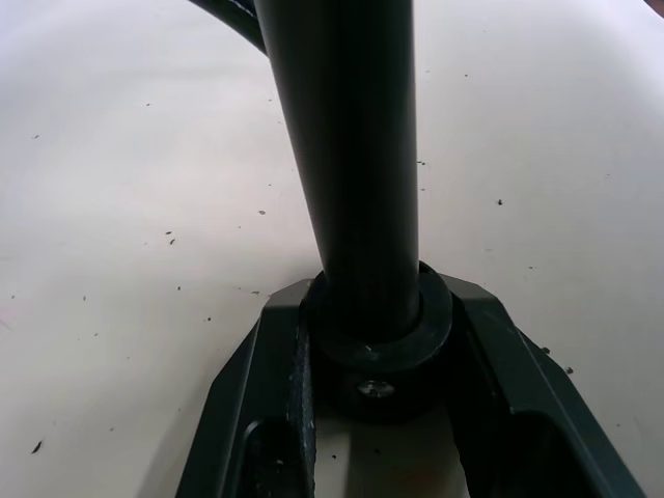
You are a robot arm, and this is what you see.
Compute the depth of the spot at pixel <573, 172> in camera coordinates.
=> 13.6 centimeters.
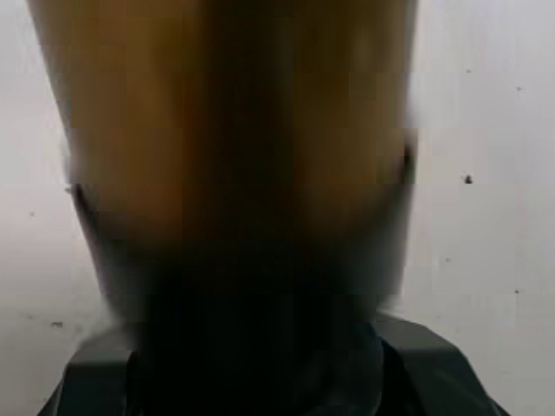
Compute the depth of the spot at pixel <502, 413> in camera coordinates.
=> 7.2 centimeters.
